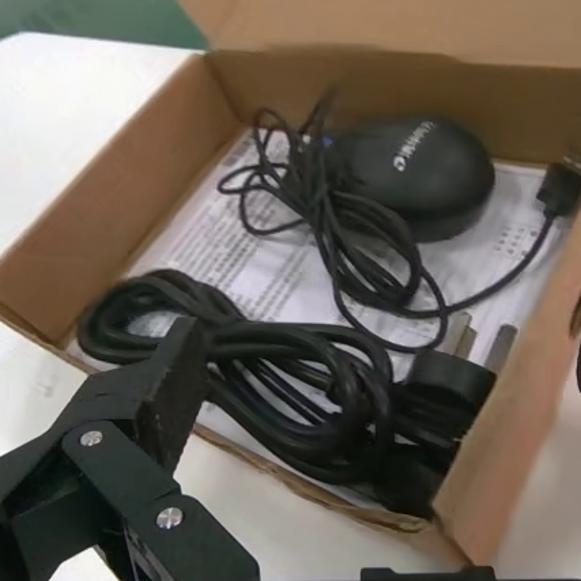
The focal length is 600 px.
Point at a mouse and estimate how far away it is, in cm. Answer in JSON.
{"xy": [418, 163], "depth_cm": 23.9}
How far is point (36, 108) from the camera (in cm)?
46.6
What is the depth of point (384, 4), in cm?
27.7
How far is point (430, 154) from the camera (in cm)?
24.0
